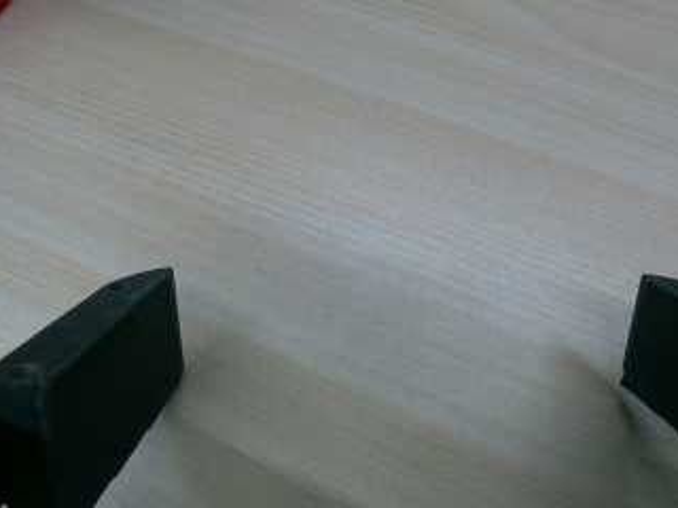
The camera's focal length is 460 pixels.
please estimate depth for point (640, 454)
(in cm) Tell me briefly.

The distance from the camera to point (640, 454) is 8.9 centimetres.

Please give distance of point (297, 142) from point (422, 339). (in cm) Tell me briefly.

The distance separating point (297, 142) and point (422, 339) is roughly 6.4 centimetres.

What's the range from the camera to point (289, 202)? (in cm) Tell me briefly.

Point (289, 202) appears at a camera distance of 11.9 centimetres.

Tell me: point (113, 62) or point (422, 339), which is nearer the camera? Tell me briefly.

Checking point (113, 62) against point (422, 339), the one with less depth is point (422, 339).

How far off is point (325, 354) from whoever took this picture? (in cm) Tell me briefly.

Point (325, 354) has a depth from the camera of 10.0 centimetres.

